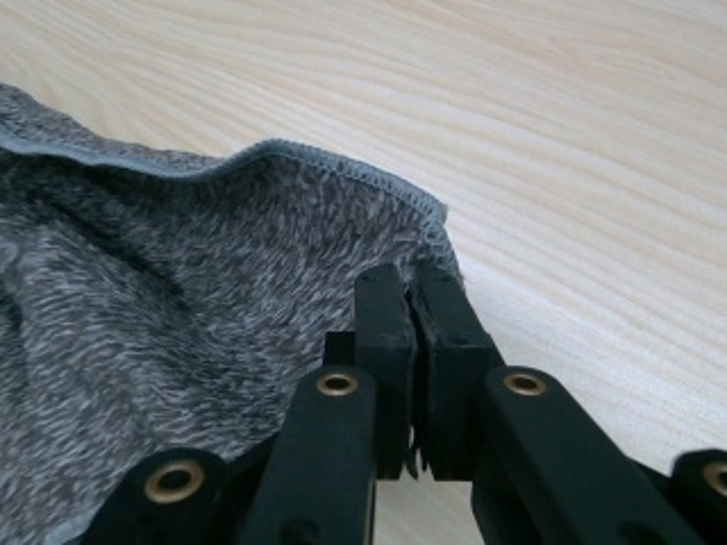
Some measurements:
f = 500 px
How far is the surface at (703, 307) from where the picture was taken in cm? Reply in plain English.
Along the camera's viewing axis, the surface at (703, 307) is 17.8cm out.
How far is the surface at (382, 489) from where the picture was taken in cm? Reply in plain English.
Along the camera's viewing axis, the surface at (382, 489) is 15.5cm out.
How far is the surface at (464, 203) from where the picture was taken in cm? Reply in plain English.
Along the camera's viewing axis, the surface at (464, 203) is 20.9cm out.
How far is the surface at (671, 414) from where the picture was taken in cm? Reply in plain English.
Along the camera's viewing axis, the surface at (671, 414) is 16.0cm out.
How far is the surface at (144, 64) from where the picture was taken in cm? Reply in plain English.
Along the camera's viewing axis, the surface at (144, 64) is 27.6cm out.
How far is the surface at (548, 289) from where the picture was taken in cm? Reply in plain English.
Along the camera's viewing axis, the surface at (548, 289) is 18.6cm out.
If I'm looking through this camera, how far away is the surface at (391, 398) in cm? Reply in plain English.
The surface at (391, 398) appears at a camera distance of 7.9cm.
